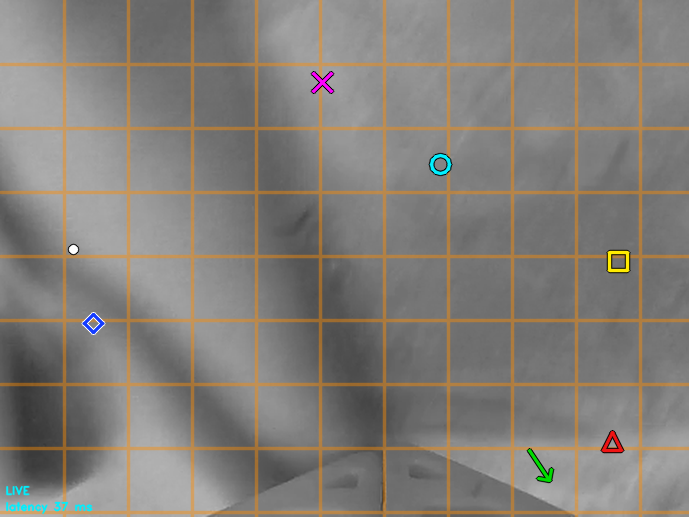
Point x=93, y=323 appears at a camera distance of 103mm.
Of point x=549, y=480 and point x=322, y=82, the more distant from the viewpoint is point x=549, y=480.
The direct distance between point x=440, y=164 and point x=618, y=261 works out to 29mm.
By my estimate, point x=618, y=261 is 78mm from the camera.
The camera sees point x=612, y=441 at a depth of 93mm.
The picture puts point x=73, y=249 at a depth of 97mm.
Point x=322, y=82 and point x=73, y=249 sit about 52mm from each other.
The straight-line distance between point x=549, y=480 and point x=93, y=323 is 88mm.
